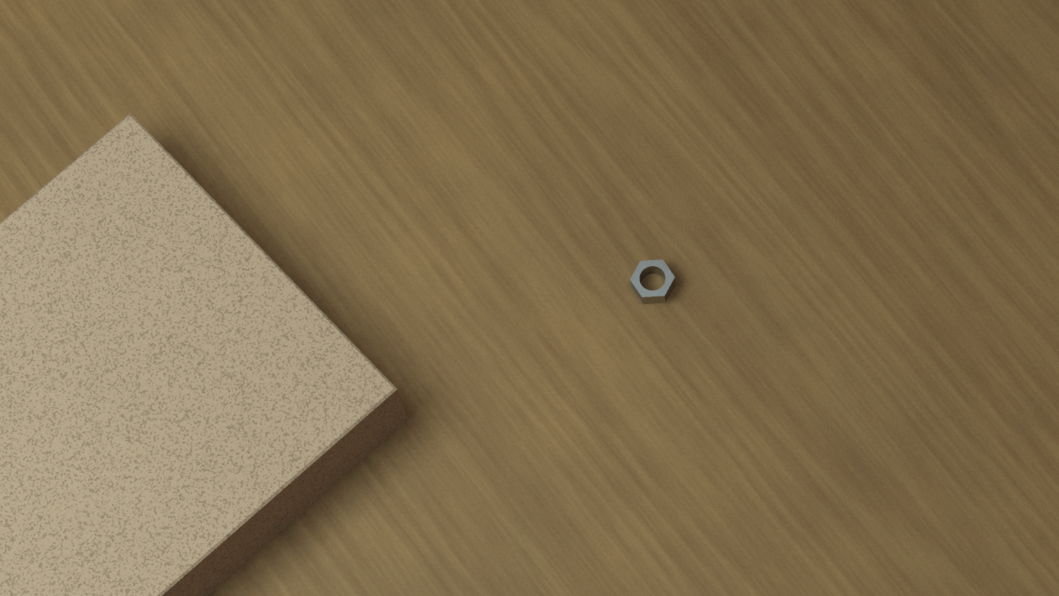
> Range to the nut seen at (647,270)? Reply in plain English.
The nut seen at (647,270) appears at a camera distance of 4.0 feet.
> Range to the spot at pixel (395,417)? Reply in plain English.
The spot at pixel (395,417) appears at a camera distance of 4.0 feet.
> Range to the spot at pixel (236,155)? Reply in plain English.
The spot at pixel (236,155) appears at a camera distance of 4.1 feet.
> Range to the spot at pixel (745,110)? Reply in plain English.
The spot at pixel (745,110) appears at a camera distance of 4.1 feet.
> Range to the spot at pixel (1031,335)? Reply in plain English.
The spot at pixel (1031,335) appears at a camera distance of 4.0 feet.
